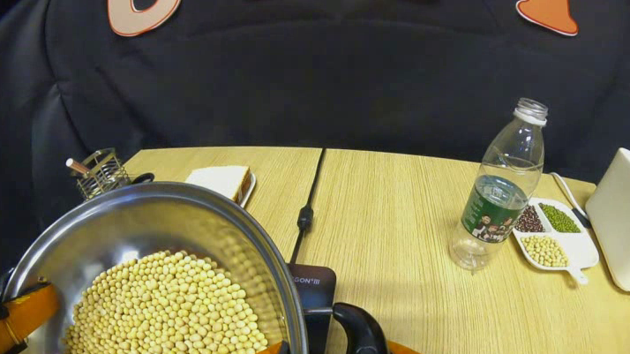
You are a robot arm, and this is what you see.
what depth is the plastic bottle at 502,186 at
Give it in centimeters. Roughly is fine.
22 centimetres
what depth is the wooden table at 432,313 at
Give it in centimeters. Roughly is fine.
24 centimetres
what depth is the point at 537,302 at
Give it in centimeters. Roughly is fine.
22 centimetres
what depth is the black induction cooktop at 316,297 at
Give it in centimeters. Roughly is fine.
21 centimetres
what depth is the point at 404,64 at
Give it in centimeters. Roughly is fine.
48 centimetres
